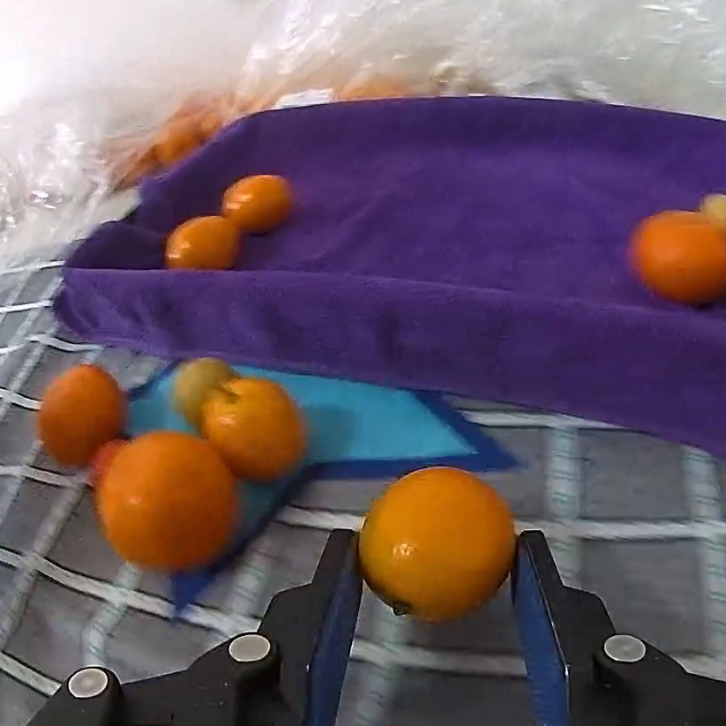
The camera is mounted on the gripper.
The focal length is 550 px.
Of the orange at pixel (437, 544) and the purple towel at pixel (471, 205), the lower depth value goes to the orange.
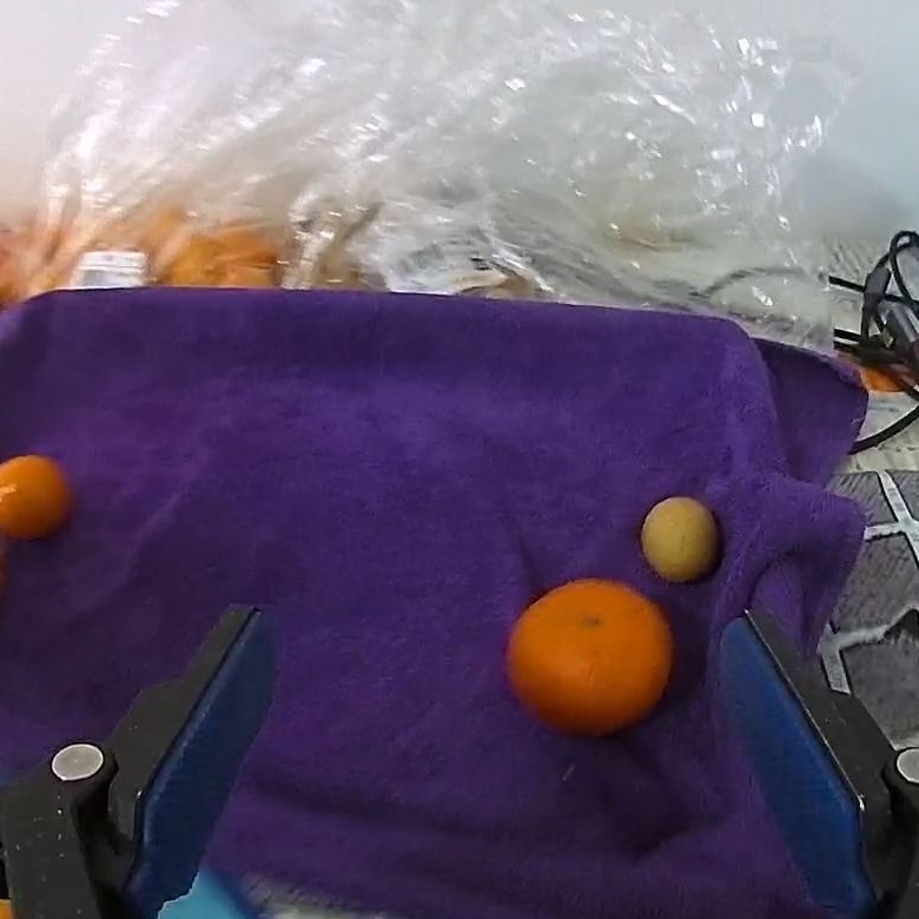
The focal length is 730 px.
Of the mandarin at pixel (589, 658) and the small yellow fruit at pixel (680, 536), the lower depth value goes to the mandarin.
